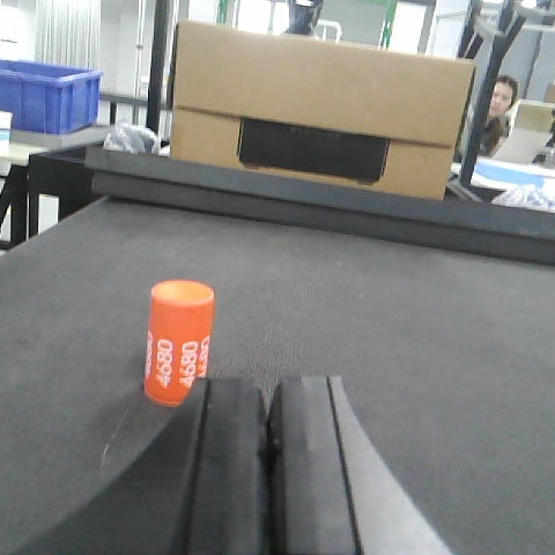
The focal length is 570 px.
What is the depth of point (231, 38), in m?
0.871
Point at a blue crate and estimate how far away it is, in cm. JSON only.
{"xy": [51, 98], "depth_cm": 146.8}
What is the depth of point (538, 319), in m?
0.678
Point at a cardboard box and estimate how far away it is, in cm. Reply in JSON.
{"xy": [300, 106], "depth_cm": 89.4}
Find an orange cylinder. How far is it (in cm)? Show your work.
Position in the image: (182, 303)
Edges: (171, 404), (185, 280)
Span in pixels = √((185 − 171)² + (404 − 280)²) = 125 px
True span ≈ 8.7 cm
Depth = focal length × true span ÷ span in pixels = 570 × 8.7 ÷ 125 = 39.7 cm
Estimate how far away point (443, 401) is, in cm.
46.6
